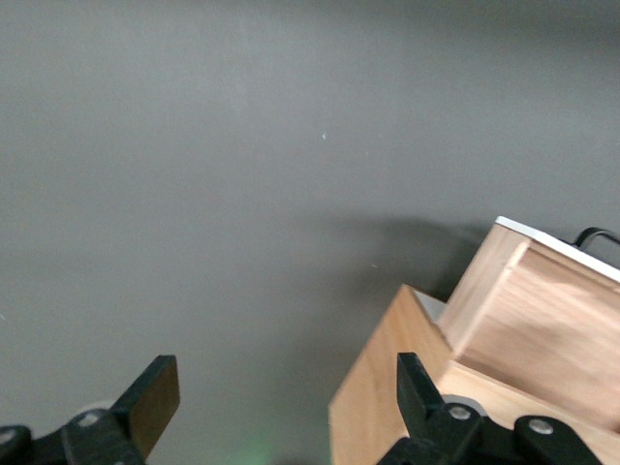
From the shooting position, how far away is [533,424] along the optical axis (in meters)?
0.10

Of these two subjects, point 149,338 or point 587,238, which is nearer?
point 587,238

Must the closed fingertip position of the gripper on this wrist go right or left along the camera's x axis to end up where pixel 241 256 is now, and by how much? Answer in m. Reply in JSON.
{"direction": "left", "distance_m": 0.098}

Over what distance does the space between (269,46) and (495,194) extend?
37.6 cm

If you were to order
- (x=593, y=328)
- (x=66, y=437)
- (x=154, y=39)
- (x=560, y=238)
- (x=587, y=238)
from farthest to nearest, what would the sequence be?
1. (x=560, y=238)
2. (x=154, y=39)
3. (x=593, y=328)
4. (x=587, y=238)
5. (x=66, y=437)

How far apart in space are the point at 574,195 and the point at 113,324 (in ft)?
2.42

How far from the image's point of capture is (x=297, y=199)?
1.796 ft

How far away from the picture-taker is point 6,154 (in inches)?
20.98

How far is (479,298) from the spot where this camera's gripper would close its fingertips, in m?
0.31

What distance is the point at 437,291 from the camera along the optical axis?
1.924 ft

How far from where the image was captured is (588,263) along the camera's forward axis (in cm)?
37.4

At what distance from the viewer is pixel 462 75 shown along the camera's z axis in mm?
497

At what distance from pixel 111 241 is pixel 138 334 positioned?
0.530ft

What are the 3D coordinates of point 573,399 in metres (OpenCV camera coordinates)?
(0.329, 0.206, 0.471)

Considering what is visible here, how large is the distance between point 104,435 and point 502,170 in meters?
0.56

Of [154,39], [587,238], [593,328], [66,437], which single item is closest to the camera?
[66,437]

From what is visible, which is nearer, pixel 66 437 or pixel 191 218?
pixel 66 437

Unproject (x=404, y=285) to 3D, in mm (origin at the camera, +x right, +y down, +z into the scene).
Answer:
(141, 75, 579)

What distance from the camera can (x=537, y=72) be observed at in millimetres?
495

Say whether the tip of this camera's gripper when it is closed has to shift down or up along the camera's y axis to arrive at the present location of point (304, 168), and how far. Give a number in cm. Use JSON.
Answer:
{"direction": "up", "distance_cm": 16.0}

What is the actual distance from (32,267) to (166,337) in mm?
232

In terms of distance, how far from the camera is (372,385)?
531 mm

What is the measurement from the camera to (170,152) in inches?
20.87

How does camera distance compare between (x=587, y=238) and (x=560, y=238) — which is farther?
(x=560, y=238)

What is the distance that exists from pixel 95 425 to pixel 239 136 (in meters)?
0.46

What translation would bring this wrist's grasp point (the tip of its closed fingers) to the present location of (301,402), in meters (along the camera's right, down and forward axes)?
(-0.009, 0.226, 0.485)

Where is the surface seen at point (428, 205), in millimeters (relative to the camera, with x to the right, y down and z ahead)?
(169, -45, 548)
